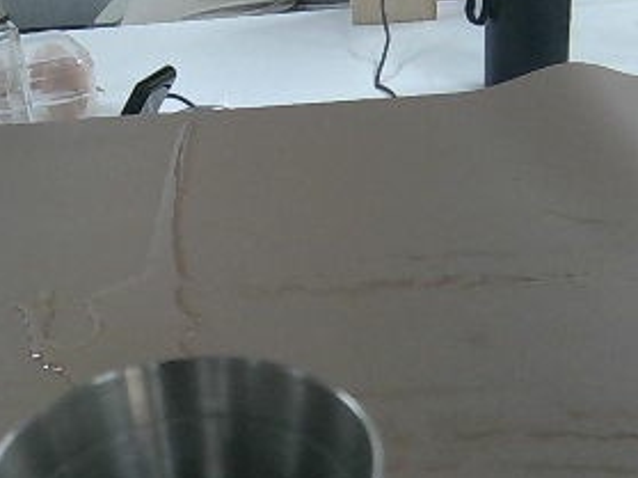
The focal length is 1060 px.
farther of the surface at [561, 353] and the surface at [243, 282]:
the surface at [243, 282]
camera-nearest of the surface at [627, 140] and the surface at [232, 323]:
the surface at [232, 323]
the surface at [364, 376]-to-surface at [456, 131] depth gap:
20.9 cm
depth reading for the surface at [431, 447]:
31.5 cm
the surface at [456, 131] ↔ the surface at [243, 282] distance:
18.8 cm
